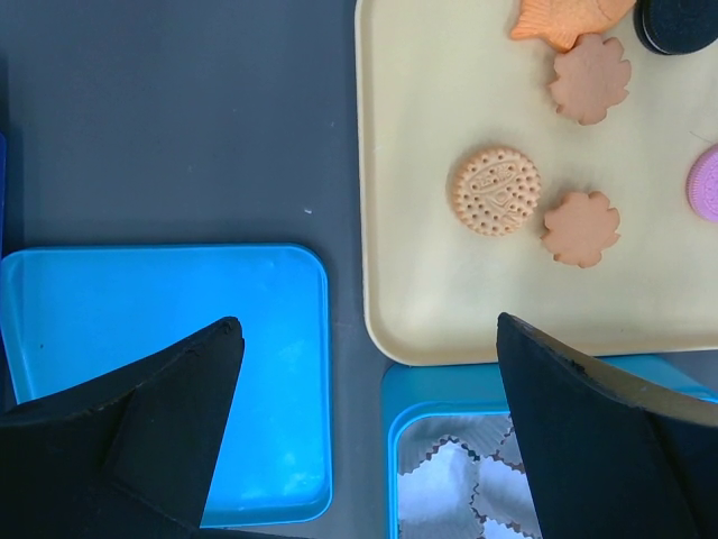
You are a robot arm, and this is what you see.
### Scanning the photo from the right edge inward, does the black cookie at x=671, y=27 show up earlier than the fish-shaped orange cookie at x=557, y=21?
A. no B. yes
B

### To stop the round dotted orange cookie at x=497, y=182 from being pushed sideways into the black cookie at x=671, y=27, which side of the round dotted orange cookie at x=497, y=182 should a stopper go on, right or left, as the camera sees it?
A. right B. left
A

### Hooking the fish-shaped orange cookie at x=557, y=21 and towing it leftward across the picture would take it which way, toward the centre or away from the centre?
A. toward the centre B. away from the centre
A

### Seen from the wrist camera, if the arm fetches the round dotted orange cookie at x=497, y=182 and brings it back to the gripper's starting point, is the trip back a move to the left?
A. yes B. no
A

